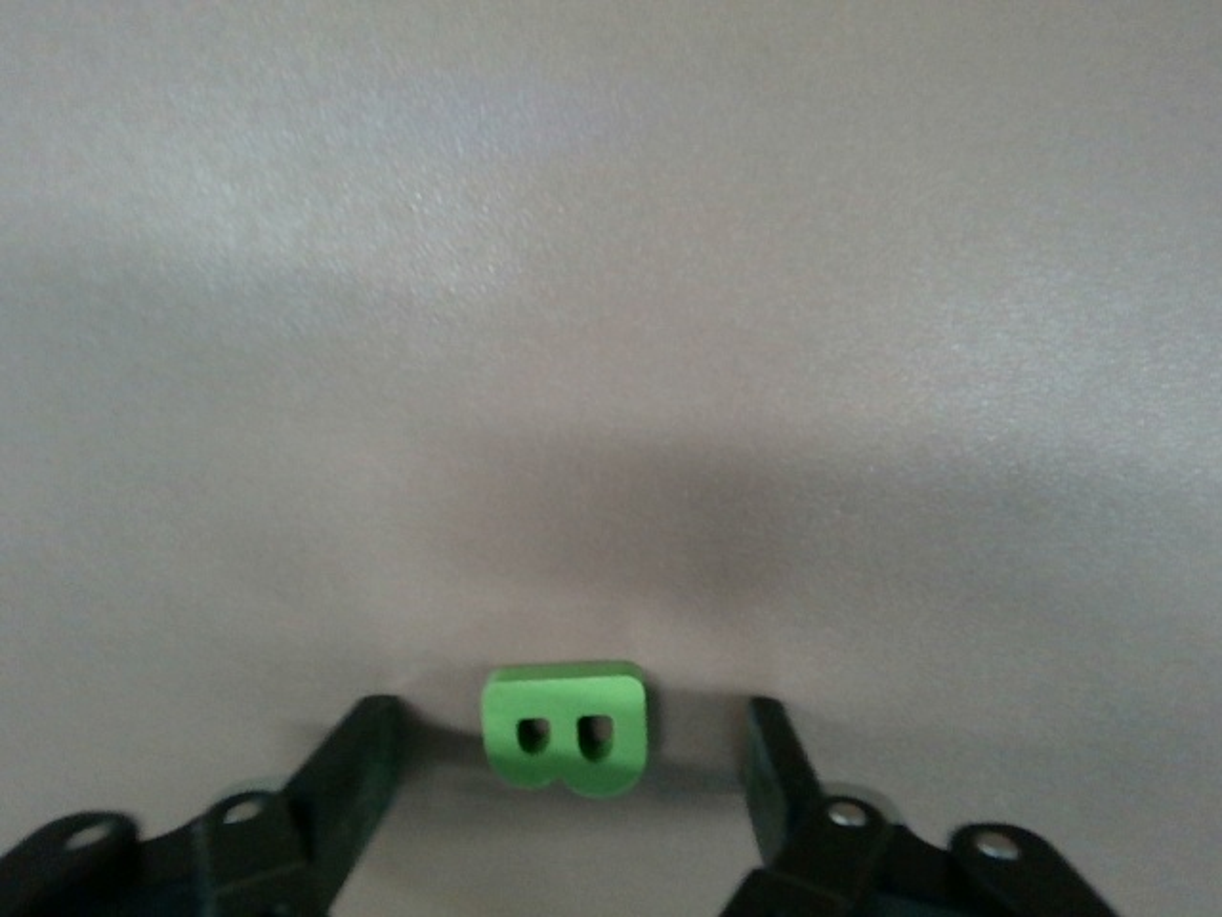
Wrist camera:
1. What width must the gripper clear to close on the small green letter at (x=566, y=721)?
I'd put it at 3.0 cm.
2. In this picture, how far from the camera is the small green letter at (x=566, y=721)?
13.9 cm, roughly.
